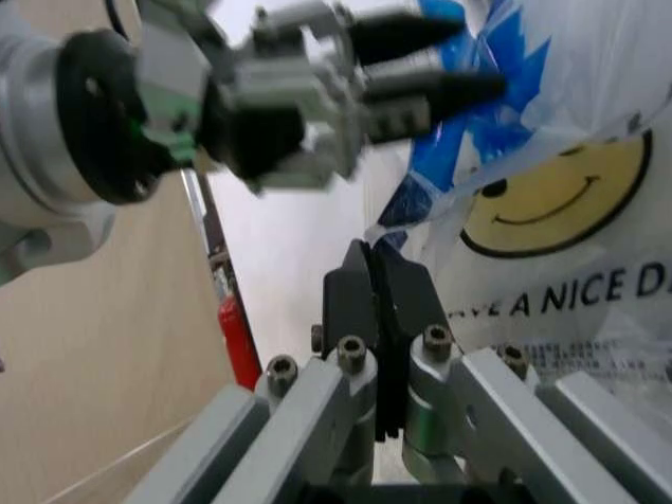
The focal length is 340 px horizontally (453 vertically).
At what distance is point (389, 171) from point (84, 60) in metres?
0.339

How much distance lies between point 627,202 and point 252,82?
0.265m

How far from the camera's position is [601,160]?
0.254 meters

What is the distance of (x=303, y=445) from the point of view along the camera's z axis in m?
0.062

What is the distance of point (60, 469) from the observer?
1.711m

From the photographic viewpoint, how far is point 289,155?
0.159 metres

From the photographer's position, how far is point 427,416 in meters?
0.088

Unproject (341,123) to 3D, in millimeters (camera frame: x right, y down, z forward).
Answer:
(2, -42, 150)

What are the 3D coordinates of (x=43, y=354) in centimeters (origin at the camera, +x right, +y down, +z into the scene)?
(-145.6, 38.2, 168.1)

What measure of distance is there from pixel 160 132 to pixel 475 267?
11.22 inches

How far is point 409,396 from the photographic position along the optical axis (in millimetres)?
92

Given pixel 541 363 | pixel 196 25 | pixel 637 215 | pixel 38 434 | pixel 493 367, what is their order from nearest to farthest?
pixel 493 367, pixel 196 25, pixel 637 215, pixel 541 363, pixel 38 434

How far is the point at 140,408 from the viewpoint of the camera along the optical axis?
6.113 ft

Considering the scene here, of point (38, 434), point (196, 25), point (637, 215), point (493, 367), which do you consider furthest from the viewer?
point (38, 434)

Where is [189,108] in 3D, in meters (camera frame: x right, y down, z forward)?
(-0.065, -0.048, 0.151)

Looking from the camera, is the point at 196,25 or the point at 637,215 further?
the point at 637,215

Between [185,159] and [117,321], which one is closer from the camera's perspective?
[185,159]

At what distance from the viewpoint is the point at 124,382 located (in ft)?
5.999

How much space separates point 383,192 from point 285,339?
0.433 meters

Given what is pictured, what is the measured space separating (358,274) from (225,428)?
0.063 m

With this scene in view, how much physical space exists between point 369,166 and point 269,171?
322mm

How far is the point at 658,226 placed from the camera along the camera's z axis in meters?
0.232

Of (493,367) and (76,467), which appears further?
(76,467)
